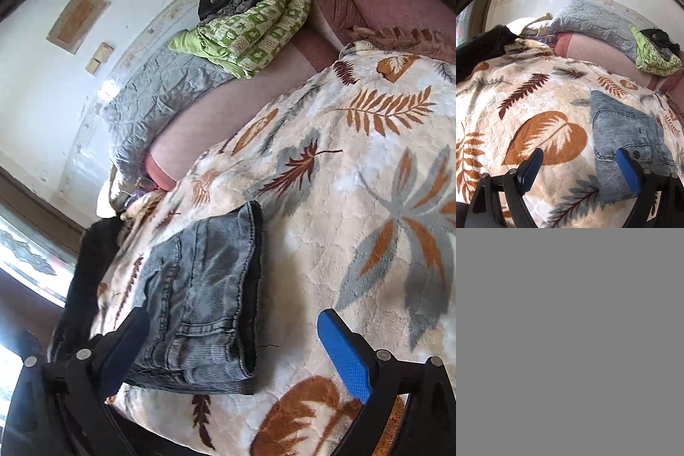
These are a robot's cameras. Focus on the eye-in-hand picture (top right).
* **lens-to-point 635,102 distance:** 12.9 inches
* **the folded green patterned cloth seen at 656,60 depth (from camera):** 16.8 inches
* **farther-by the plush cream blanket seen at 527,108 vs point 637,140:** 2.4 inches
* **distance from camera to the pink upholstered backrest seen at 597,54:** 22.4 inches
* **greater camera distance (point 597,75, point 589,199):** point 597,75
* **point 512,101 range from camera:** 8.7 inches
* **which nearer point 515,189 or point 614,45:** point 515,189
* **Distance (the folded green patterned cloth seen at 656,60, the pink upholstered backrest seen at 597,54):** 15.0 inches
